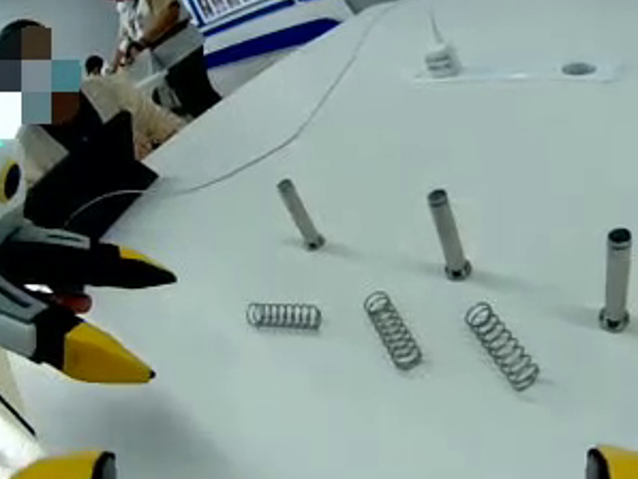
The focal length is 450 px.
[request] What's the depth of the surface at (463, 13) in this frame?
a: 36.3 cm
b: 76.5 cm
c: 161.2 cm
[reply] b: 76.5 cm
[request] Please report the distance between the lens and the surface at (568, 407).
a: 5.5 cm
b: 17.1 cm
c: 9.7 cm
[reply] b: 17.1 cm
[request] What's the depth to the surface at (561, 253)?
a: 74.9 cm
b: 13.7 cm
c: 24.1 cm
d: 42.5 cm
[reply] c: 24.1 cm
